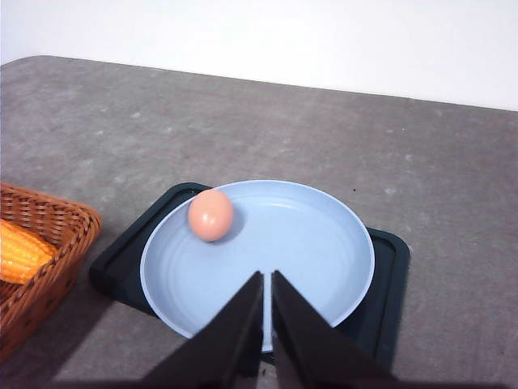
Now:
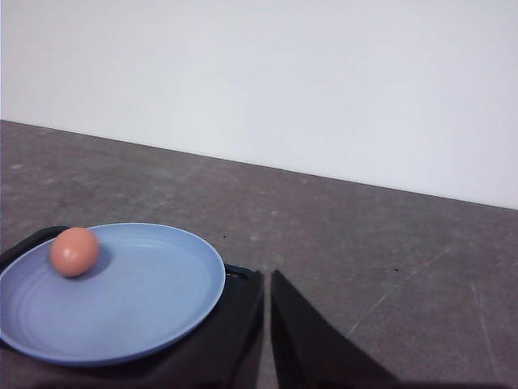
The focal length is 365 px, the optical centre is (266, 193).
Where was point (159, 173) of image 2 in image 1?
[272, 113]
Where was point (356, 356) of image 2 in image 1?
on the gripper
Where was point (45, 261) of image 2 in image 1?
[184, 223]
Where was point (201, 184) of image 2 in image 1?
[319, 124]
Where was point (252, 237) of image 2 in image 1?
[387, 191]
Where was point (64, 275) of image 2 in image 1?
[204, 239]
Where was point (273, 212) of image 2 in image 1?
[408, 157]
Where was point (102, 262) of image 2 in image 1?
[236, 224]
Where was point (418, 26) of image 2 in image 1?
out of view
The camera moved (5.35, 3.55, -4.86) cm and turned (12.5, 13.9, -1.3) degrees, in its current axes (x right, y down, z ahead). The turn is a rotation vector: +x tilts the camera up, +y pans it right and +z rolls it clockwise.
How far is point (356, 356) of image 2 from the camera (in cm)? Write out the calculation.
In image 1: it moves with the camera, so can't triangulate
Depth by eye ≈ 7.3 cm
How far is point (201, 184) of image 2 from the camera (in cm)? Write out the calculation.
In image 1: (319, 124)
Lens distortion: small
With the camera's turn undone = (319, 124) rotated by (-12.5, -13.9, 1.3) degrees = (230, 205)
Shift in x = 230 − 201 = 29 px
Pixels from centre = 230 − 266 = -36 px
Depth = (focal length × move right − pixels from centre × move ahead) ÷ shift = (365 × 5.35 − (-36) × (-4.86)) ÷ 29 = (1952.75 − 174.96) ÷ 29 = 1777.79 ÷ 29 = 61.3 cm
